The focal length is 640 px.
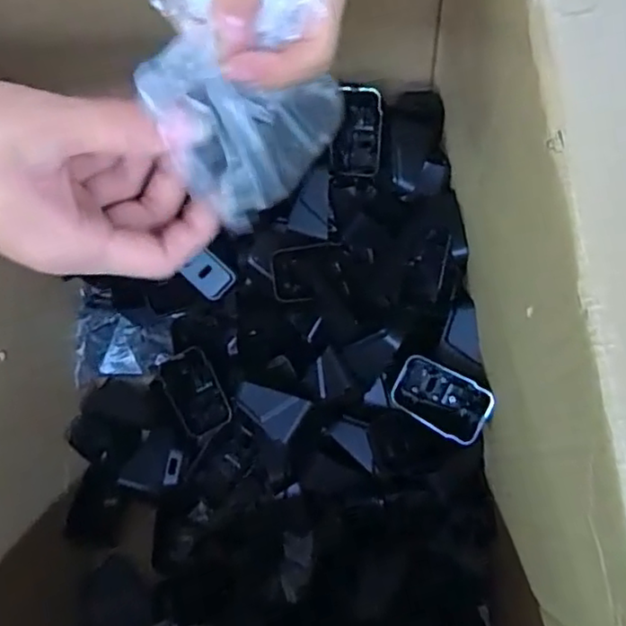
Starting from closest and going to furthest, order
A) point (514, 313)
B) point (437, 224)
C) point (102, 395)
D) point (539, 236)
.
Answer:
point (539, 236) < point (514, 313) < point (437, 224) < point (102, 395)

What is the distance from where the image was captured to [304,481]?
0.53 m

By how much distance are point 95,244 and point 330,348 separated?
0.967 feet

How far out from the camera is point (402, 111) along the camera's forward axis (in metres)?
0.54

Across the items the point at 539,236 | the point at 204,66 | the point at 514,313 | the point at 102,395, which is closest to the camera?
the point at 204,66

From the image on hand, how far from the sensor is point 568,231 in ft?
0.80

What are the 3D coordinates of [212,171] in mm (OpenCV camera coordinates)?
(-46, -66, 298)

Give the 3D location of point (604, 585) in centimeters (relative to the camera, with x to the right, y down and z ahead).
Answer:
(11.4, 10.5, 24.5)

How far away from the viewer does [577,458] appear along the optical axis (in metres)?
0.26

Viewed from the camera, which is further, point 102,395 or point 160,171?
point 102,395

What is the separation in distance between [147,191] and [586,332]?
0.21m

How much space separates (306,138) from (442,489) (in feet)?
1.01

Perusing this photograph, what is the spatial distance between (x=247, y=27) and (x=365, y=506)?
371 mm

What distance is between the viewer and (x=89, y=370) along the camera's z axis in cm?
62.9

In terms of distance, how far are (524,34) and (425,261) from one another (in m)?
0.25

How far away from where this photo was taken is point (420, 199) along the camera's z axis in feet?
1.73

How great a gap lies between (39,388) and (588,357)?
471 mm

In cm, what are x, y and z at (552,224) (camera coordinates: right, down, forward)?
(10.2, -3.8, 26.2)

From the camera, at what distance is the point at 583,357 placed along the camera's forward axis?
0.24 m

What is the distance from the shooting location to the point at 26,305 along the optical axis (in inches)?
21.57

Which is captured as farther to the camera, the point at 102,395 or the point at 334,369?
the point at 102,395

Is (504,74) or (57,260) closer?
(57,260)

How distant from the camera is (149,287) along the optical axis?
559mm
